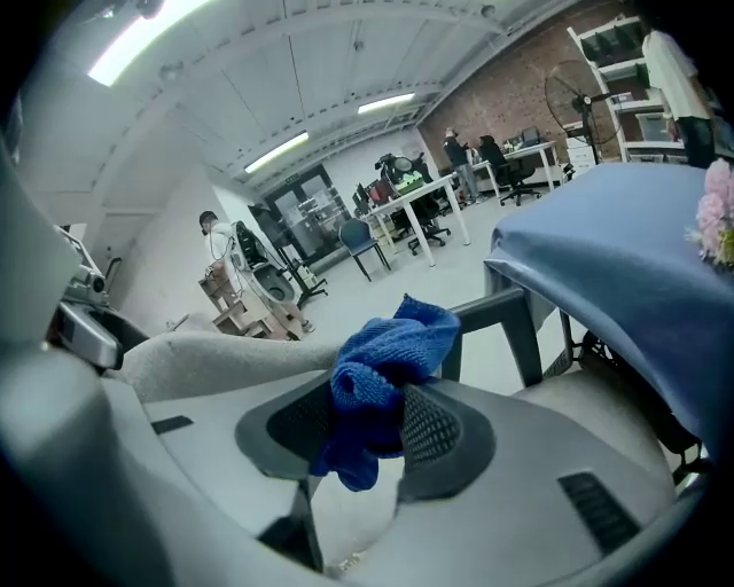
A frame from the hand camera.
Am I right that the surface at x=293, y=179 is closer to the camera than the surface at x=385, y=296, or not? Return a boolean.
False

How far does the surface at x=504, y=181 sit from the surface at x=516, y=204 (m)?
In the real scene, the surface at x=516, y=204 and the surface at x=504, y=181 are separated by 0.38 m, point to point.

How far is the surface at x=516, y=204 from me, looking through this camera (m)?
The range from the camera to the surface at x=516, y=204 is 1.91 m.

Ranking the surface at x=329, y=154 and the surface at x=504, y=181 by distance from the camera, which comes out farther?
Of the pair the surface at x=329, y=154 and the surface at x=504, y=181, the one farther out is the surface at x=329, y=154.

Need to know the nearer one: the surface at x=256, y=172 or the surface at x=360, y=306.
Comparing the surface at x=256, y=172 with the surface at x=360, y=306, the nearer to the camera is the surface at x=360, y=306.

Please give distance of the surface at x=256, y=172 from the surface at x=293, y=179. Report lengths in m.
distance from the surface at x=256, y=172 to the surface at x=293, y=179 is roughly 1.07 m

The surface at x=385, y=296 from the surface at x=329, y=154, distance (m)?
distance from the surface at x=385, y=296 to the surface at x=329, y=154 is roughly 4.07 m

